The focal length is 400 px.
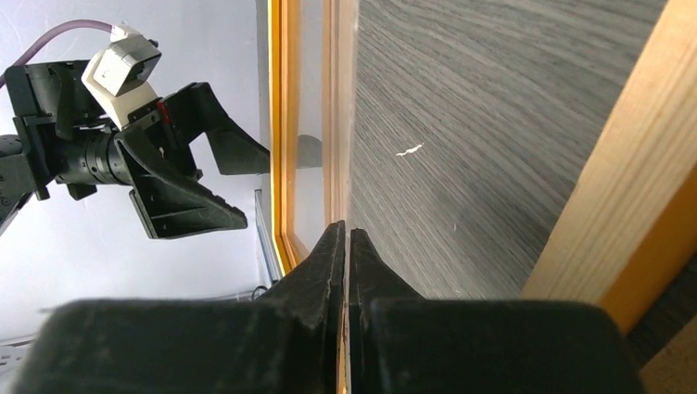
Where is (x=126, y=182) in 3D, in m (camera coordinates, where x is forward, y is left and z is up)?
(0.376, 0.208, 0.014)

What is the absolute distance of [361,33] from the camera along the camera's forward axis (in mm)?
202

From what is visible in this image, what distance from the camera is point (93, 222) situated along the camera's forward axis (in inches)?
27.69

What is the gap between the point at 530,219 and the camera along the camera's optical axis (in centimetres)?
11.0

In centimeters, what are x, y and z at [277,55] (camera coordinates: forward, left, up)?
(34.2, 6.1, 12.2)

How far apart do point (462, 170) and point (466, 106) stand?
0.071ft

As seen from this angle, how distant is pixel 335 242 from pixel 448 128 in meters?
0.058

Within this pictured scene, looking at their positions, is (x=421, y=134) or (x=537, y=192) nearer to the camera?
(x=537, y=192)

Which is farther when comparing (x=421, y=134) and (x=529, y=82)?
(x=421, y=134)

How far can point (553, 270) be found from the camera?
0.268 feet

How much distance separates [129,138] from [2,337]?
29.68 inches

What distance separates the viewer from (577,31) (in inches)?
3.49

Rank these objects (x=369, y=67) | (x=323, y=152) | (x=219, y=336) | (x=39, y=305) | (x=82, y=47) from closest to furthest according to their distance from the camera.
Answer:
(x=219, y=336), (x=369, y=67), (x=323, y=152), (x=82, y=47), (x=39, y=305)

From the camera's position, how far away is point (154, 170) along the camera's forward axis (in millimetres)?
318

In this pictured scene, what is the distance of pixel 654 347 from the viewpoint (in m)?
0.080

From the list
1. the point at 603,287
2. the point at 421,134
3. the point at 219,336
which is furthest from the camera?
the point at 421,134

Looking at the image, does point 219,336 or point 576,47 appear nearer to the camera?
point 219,336

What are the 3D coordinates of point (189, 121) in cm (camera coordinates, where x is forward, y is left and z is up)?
(40.2, 16.0, 7.5)

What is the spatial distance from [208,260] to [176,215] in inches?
20.50

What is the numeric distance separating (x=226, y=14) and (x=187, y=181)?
1.108ft

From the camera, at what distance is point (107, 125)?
370 millimetres

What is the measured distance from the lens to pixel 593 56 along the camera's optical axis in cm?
8.6
